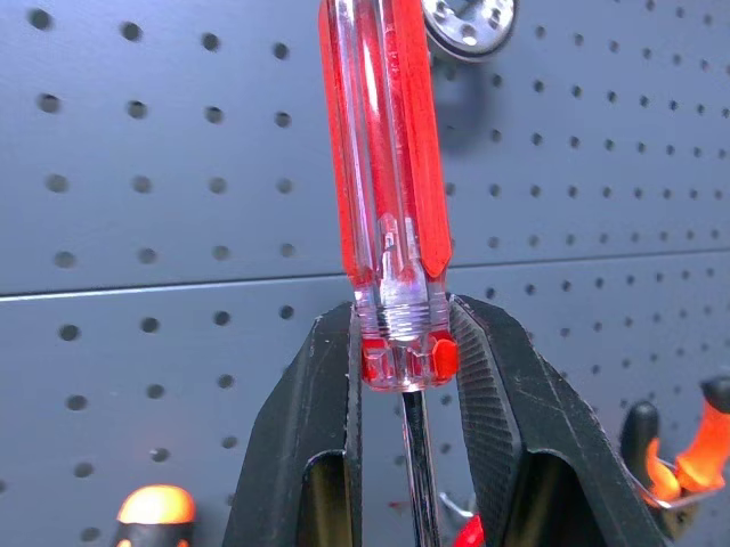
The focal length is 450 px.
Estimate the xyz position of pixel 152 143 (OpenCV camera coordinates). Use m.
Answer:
(-0.078, -0.048, 0.163)

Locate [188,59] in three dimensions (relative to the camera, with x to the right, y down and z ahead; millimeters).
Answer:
(-65, -79, 164)

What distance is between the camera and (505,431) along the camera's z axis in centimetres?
6.3

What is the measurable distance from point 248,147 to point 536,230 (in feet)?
0.48

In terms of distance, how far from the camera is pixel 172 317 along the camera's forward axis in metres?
0.17

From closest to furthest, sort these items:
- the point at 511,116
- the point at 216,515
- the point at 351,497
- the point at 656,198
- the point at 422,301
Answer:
the point at 351,497 → the point at 422,301 → the point at 216,515 → the point at 511,116 → the point at 656,198

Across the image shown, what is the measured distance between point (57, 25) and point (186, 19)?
4.1 centimetres

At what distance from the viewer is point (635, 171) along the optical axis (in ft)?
0.84

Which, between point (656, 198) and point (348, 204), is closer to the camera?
point (348, 204)

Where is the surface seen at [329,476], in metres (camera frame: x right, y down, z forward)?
(-0.005, 0.027, 0.061)

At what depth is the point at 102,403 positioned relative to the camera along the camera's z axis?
164 millimetres

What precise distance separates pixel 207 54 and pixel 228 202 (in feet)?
0.18

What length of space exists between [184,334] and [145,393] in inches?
1.04

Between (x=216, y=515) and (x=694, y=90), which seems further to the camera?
(x=694, y=90)

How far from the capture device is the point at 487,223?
21.8cm

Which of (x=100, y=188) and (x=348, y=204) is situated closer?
(x=348, y=204)

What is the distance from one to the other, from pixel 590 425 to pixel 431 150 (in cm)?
6.3

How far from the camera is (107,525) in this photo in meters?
0.17

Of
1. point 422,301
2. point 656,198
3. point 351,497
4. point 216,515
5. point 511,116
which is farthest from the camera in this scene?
point 656,198

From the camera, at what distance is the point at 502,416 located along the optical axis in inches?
2.55

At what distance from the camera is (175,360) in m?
0.17

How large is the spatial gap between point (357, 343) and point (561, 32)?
220mm

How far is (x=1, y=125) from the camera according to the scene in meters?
0.15
